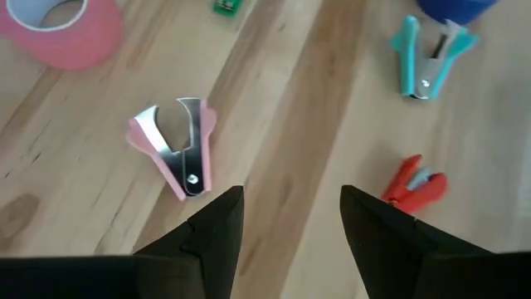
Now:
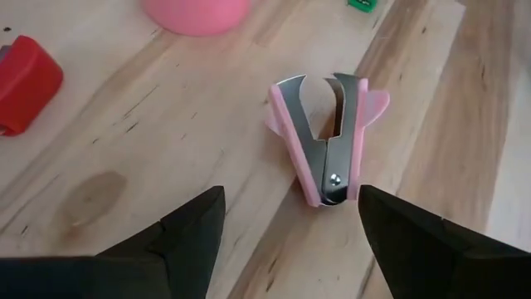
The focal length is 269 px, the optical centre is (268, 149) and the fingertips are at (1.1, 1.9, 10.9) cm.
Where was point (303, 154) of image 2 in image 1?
[164, 164]
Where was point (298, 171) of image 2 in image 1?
[164, 176]
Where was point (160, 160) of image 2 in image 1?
[63, 180]
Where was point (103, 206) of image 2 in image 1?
[24, 222]
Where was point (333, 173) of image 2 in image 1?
[190, 173]
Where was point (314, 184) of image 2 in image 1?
[178, 184]
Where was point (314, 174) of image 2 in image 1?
[176, 176]
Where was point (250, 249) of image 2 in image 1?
[136, 236]
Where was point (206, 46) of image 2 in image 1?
[88, 77]
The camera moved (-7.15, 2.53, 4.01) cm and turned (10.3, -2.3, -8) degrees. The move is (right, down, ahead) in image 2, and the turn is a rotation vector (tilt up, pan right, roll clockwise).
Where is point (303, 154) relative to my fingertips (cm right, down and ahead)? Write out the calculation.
Match in image 1: (164, 164)
Lens distortion: small
With the camera's turn undone = (164, 164) rotated by (-10.3, 2.3, 8) degrees = (170, 199)
Parallax in x = 170 - 303 = -133 px
Pixels from centre = 170 - 268 = -98 px
Depth = (focal length * move right - pixels from centre * move ahead) / parallax = (269 * (-7.15) - (-98) * 4.01) / (-133) = (-1923.35 - (-392.98)) / (-133) = -1530.37 / (-133) = 11.5 cm
Right of the camera = (x - centre x) * depth / focal length = (303 - 268) * 11.5 / 269 = 1.5 cm
Down from the camera = (y - centre y) * depth / focal length = (154 - 149) * 11.5 / 269 = 0.2 cm
Offset = (right, down, depth) - fingertips = (1.5, 0.2, 11.5) - (1.1, 1.9, 10.9) = (0.4, -1.7, 0.6) cm
Would the fingertips close on that exact spot? maybe
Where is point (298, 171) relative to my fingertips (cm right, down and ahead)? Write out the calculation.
Match in image 1: (164, 176)
Lens distortion: small
With the camera's turn undone = (164, 176) rotated by (-10.3, 2.3, 8) degrees = (167, 211)
Parallax in x = 167 - 298 = -131 px
Pixels from centre = 167 - 268 = -101 px
Depth = (focal length * move right - pixels from centre * move ahead) / parallax = (269 * (-7.15) - (-101) * 4.01) / (-131) = (-1923.35 - (-405.01)) / (-131) = -1518.34 / (-131) = 11.6 cm
Right of the camera = (x - centre x) * depth / focal length = (298 - 268) * 11.6 / 269 = 1.3 cm
Down from the camera = (y - centre y) * depth / focal length = (171 - 149) * 11.6 / 269 = 0.9 cm
Offset = (right, down, depth) - fingertips = (1.3, 0.9, 11.6) - (1.1, 1.9, 10.9) = (0.2, -1.0, 0.7) cm
Would the fingertips close on that exact spot? maybe
